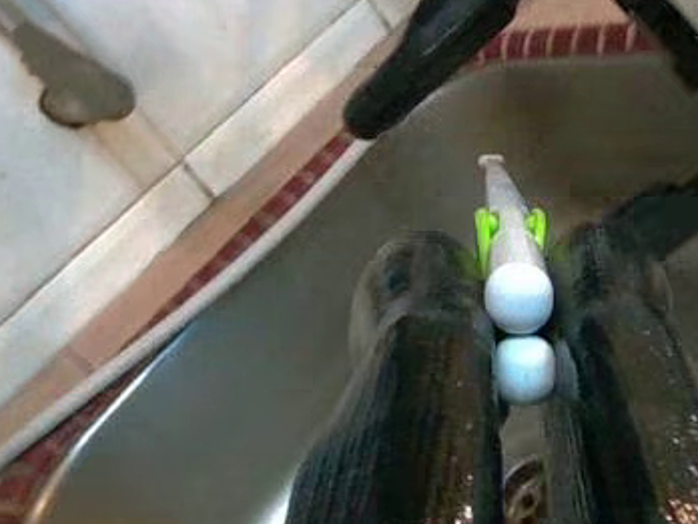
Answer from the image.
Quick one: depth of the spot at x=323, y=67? 593 mm.
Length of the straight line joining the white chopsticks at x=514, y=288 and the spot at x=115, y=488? 403 mm.
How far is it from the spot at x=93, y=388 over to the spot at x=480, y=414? 414 mm.
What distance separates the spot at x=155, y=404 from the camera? 464 mm.
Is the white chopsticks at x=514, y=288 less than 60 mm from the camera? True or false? False.
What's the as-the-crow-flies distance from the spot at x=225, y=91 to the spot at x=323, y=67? 79 mm.
